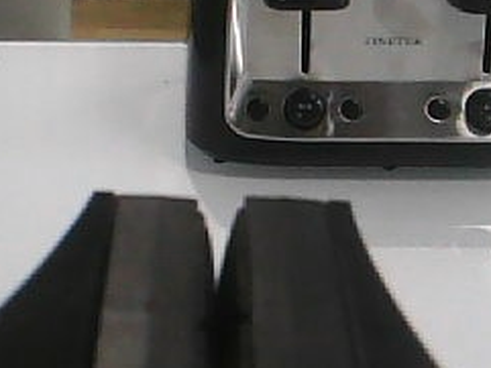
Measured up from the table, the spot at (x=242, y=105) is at 4.8 cm.
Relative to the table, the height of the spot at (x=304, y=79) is 6.4 cm.
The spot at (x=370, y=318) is 21.7 cm above the table.
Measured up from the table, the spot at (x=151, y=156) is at 0.0 cm.
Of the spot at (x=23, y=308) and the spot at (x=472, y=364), the spot at (x=472, y=364) is lower.
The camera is 26.8 cm above the table.
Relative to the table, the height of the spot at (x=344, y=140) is 2.8 cm.
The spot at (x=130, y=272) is 21.8 cm above the table.
